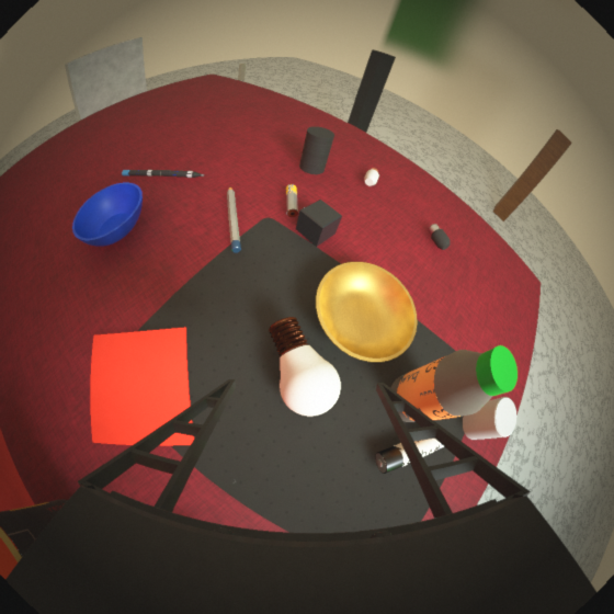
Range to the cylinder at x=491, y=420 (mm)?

178 mm

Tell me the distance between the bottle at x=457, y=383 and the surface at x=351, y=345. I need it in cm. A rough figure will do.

11 cm

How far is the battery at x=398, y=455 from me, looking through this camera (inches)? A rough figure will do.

7 in

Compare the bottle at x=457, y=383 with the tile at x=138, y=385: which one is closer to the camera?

the bottle

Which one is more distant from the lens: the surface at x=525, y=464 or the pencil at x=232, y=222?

the surface at x=525, y=464

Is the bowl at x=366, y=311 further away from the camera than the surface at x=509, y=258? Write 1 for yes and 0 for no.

0

